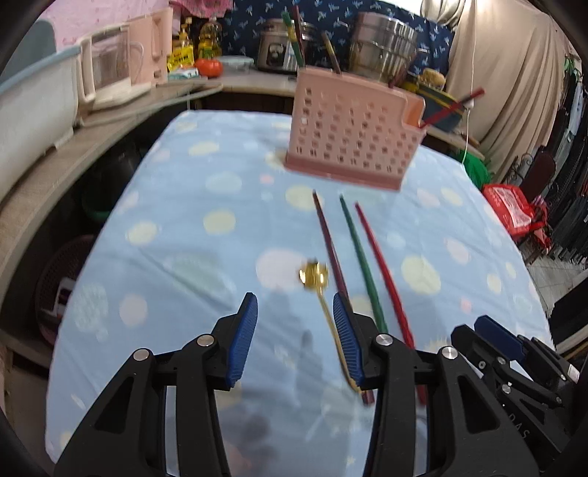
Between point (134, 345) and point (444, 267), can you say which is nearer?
point (134, 345)

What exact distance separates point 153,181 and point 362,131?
0.290 m

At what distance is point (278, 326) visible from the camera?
16.8 cm

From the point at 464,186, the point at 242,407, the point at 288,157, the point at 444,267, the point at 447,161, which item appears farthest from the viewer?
the point at 447,161

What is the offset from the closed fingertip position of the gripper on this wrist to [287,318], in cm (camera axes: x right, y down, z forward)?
(-0.5, 3.0, 4.3)

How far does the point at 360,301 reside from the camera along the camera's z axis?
0.630ft

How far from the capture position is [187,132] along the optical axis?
369mm

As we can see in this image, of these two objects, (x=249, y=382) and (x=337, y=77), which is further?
(x=337, y=77)

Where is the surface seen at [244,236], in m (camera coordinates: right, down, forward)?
(-0.050, -0.002, 0.224)

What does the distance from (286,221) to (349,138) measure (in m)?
0.139

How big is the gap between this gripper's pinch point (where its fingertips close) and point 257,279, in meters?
0.071

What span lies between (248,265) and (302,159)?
177 millimetres

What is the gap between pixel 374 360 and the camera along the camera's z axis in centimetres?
6.9

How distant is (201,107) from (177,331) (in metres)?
0.783

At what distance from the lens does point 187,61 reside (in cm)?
59.3

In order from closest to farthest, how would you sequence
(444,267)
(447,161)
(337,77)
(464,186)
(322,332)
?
(322,332)
(337,77)
(444,267)
(464,186)
(447,161)

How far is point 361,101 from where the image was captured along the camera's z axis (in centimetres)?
22.6

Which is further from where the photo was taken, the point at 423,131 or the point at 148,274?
the point at 423,131

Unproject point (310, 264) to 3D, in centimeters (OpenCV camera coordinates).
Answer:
(1.4, 2.3, 20.2)

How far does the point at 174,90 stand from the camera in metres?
0.409

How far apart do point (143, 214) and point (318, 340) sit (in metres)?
0.232

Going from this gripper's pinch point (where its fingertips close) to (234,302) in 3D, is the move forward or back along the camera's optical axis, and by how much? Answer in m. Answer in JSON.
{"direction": "forward", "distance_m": 0.046}

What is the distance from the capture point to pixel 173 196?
248mm

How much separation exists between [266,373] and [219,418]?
0.051m

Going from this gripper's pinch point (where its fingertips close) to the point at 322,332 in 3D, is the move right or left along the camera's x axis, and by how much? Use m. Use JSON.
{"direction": "right", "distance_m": 0.022}

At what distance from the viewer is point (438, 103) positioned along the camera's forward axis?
585 mm

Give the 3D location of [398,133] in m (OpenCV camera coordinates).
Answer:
(0.137, -0.138, 0.253)
